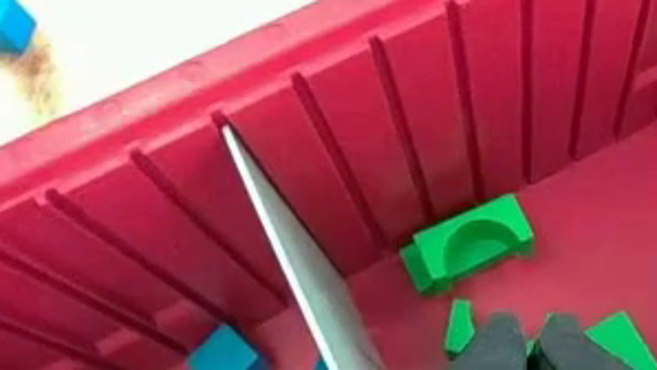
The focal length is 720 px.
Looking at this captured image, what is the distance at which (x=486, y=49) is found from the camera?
0.30m

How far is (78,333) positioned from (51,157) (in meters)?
0.13

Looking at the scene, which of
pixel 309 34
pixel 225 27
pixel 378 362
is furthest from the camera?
pixel 225 27

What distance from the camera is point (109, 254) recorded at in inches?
12.68

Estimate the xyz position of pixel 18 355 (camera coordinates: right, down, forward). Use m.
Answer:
(-0.143, 0.081, 0.366)

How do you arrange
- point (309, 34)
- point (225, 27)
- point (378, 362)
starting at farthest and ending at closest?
point (225, 27), point (378, 362), point (309, 34)

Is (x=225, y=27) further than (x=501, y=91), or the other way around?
(x=225, y=27)

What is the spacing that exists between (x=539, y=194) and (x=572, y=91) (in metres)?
0.09

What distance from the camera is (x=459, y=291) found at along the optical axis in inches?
16.47

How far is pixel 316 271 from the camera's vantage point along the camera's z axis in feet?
1.05

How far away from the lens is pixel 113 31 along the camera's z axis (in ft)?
1.86

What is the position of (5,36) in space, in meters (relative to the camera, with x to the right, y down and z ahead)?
(-0.221, -0.103, 0.558)

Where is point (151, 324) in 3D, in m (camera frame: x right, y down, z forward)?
(-0.088, 0.072, 0.384)

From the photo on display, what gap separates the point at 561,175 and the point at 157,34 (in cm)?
30.9

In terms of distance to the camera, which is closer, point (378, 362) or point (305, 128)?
point (305, 128)

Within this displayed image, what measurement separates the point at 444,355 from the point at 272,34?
21.9cm

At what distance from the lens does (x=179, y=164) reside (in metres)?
0.29

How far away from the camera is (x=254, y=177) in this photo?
0.29 meters

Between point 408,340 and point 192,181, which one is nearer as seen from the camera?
point 192,181

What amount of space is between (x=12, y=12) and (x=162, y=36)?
10.4 cm

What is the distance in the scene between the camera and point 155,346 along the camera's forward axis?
0.41 m

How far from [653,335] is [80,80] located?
0.43 metres

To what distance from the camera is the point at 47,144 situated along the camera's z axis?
27.5cm
